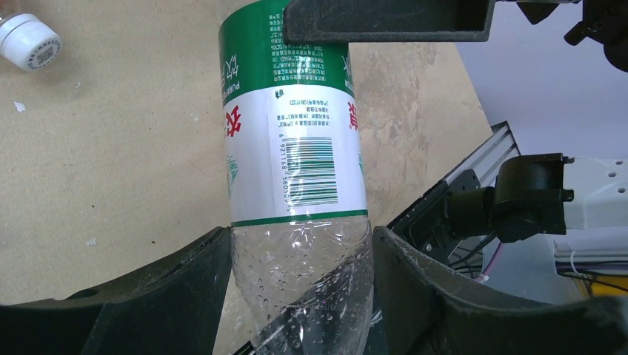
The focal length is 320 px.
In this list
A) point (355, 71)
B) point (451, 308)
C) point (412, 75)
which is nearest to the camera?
point (451, 308)

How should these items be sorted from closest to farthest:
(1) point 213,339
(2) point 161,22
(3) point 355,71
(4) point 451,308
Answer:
(4) point 451,308
(1) point 213,339
(2) point 161,22
(3) point 355,71

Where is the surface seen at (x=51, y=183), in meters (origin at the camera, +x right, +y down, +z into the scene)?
(-0.179, 0.001, 0.211)

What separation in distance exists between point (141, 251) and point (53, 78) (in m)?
0.137

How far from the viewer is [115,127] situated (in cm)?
23.9

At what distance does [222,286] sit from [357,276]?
0.179ft

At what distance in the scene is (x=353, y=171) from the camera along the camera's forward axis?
0.128 m

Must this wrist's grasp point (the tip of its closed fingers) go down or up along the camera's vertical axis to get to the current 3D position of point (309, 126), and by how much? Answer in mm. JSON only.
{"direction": "up", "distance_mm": 44}

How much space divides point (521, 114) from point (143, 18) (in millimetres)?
640

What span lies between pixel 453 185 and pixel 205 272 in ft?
1.431

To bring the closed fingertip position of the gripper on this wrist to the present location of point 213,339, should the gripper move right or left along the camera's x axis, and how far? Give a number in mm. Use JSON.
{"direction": "left", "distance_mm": 32}

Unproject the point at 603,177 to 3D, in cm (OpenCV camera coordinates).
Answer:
(27.4, -0.4, 30.4)

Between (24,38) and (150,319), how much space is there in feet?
0.670

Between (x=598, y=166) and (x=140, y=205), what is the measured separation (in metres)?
0.419

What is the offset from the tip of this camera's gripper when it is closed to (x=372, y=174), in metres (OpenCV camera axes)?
(0.074, -0.032, 0.243)

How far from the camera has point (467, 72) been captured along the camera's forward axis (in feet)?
2.060

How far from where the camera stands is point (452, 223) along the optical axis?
1.404ft

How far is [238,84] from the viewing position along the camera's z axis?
12.6cm

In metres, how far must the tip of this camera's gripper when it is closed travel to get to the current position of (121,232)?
0.157

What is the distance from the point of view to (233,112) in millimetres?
127

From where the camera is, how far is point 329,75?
126 mm

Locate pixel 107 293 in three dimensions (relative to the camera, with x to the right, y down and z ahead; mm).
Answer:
(-48, 26, 72)

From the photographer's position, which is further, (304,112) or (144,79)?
(144,79)

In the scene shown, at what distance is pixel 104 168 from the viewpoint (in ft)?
0.756

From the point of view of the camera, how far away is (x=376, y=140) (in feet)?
1.337

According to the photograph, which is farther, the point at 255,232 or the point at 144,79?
the point at 144,79

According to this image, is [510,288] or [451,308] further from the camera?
[510,288]
